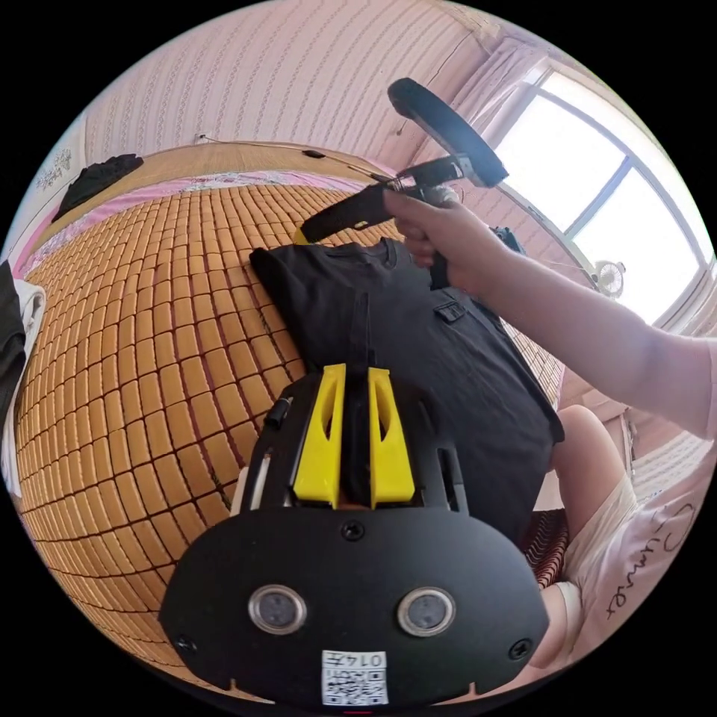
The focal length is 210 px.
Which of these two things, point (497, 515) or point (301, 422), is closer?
point (301, 422)

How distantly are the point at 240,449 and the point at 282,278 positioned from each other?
0.613 feet

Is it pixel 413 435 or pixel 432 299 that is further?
pixel 432 299

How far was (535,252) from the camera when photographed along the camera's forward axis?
1019mm

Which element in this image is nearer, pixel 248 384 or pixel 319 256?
pixel 248 384

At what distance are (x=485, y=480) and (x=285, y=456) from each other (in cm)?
24.5

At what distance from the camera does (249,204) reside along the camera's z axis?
0.30 metres

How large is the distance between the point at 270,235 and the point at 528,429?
0.53 meters

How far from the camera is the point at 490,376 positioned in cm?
30.0

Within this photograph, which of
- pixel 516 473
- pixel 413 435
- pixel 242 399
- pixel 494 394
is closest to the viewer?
pixel 413 435

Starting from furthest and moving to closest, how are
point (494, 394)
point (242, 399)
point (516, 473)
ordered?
point (494, 394) → point (516, 473) → point (242, 399)

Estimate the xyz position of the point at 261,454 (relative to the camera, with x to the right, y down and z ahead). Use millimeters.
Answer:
(-38, 33, 70)

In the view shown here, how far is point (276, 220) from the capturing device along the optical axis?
297mm

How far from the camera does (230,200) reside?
0.955 feet

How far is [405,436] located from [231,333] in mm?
184

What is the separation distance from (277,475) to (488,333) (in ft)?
1.37

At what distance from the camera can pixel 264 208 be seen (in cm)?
30.8

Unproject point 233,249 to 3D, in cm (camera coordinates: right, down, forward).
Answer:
(-17.5, -16.2, 23.0)

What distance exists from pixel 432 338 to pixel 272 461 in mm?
263

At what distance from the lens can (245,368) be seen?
16.9 centimetres

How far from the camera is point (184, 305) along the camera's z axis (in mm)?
166

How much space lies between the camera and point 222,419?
140mm

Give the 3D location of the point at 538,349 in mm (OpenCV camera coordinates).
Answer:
(513, -52, 479)
